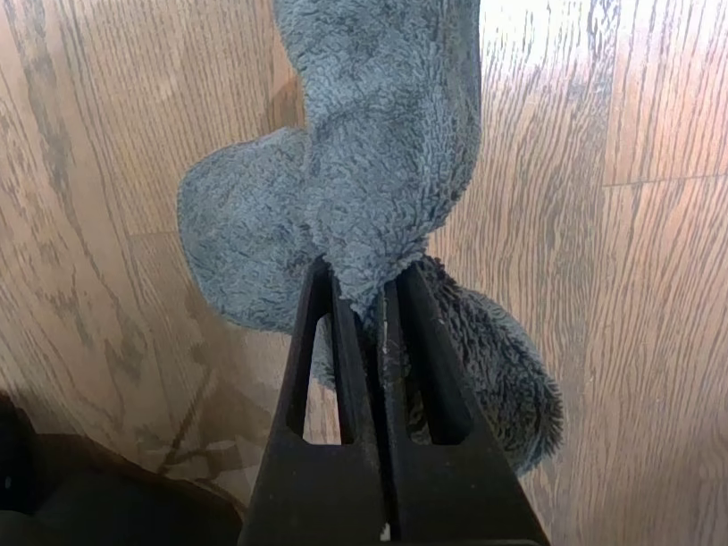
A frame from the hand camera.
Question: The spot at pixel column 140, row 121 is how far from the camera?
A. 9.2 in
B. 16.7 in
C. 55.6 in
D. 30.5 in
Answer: B

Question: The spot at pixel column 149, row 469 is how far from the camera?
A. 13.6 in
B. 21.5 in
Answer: B

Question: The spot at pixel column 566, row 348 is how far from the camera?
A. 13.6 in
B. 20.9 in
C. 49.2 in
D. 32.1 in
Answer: B

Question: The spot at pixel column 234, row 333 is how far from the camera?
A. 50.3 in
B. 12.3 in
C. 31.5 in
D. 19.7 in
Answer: D

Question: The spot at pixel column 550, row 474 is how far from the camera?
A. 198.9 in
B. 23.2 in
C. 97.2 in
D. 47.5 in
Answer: B

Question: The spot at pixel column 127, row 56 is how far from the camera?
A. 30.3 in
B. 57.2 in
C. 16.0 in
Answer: C

